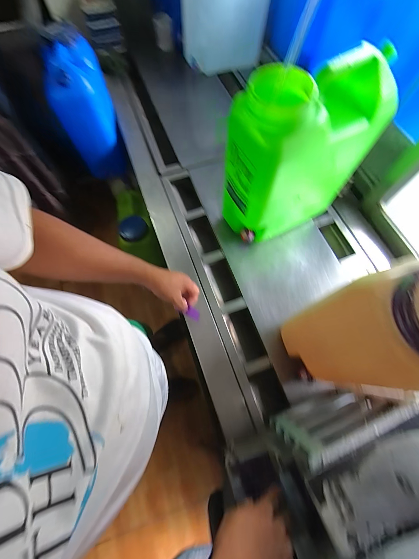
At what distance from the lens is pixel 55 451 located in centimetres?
20.2

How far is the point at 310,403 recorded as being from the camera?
565 mm

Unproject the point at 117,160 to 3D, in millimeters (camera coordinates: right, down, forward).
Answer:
(-394, -509, 997)

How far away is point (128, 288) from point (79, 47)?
37.89 inches

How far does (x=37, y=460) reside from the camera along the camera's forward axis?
19.1 centimetres

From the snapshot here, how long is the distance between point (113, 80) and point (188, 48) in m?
0.349

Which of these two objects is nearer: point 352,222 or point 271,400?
point 271,400

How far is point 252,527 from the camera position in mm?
306

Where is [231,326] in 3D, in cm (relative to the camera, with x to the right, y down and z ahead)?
(6.5, 13.8, 68.3)

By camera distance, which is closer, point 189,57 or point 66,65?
point 66,65

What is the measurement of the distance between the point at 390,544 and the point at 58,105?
1343mm

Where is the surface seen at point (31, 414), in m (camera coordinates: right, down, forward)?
(-0.150, 0.113, 0.196)

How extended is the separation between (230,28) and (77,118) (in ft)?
2.326

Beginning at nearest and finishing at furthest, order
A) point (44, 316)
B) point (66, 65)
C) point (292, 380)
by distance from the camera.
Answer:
point (44, 316), point (292, 380), point (66, 65)

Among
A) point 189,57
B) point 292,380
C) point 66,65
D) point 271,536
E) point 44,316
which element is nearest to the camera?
point 44,316

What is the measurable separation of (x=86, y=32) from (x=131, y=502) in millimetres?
2030

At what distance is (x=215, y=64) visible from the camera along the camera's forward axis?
1.060 meters

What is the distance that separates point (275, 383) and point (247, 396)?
85mm

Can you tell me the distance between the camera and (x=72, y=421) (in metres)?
0.219

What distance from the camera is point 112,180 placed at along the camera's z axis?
1079 mm

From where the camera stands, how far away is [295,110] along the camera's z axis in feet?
1.217

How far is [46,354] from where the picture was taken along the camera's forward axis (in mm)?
224
